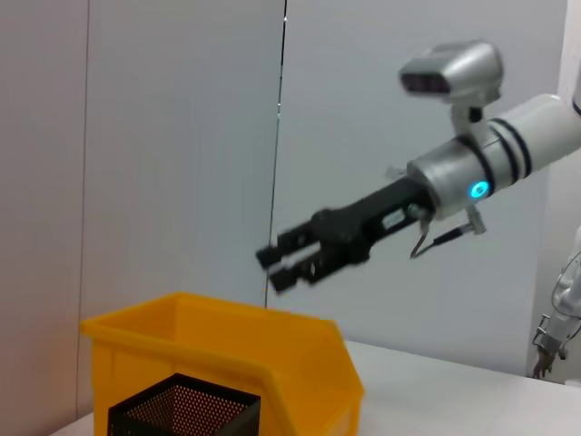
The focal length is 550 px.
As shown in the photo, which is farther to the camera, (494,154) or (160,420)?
(494,154)

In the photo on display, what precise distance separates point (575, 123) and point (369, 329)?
48.2 cm

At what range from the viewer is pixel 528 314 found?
775 millimetres

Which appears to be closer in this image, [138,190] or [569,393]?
[138,190]

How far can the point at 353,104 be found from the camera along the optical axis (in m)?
0.850

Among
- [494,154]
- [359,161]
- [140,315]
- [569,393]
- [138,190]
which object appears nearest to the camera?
[494,154]

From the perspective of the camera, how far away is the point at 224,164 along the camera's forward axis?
771 mm

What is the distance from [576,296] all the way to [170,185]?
1.591 meters

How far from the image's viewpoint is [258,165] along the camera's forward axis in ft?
2.822

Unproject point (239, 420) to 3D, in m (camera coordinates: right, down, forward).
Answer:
(-0.028, 0.126, 0.351)

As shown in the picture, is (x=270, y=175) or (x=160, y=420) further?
(x=270, y=175)

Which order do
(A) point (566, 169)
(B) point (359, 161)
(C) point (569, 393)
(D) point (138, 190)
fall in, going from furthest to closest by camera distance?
(A) point (566, 169) > (B) point (359, 161) > (C) point (569, 393) > (D) point (138, 190)

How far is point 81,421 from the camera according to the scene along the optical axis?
556mm

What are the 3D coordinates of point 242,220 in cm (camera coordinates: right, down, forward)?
(-6.2, 0.0, 83.4)

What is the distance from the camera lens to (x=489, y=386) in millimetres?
717

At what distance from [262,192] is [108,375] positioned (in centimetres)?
45.9

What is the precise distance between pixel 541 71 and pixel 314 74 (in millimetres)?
323

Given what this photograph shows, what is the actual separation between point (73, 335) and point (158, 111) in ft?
0.854

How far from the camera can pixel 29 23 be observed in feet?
1.546

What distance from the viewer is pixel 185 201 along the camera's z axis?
696mm

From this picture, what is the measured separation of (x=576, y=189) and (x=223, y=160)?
2028 millimetres

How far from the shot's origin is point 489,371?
775 millimetres

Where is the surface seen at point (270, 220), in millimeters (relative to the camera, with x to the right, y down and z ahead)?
(-23, 0, 916)
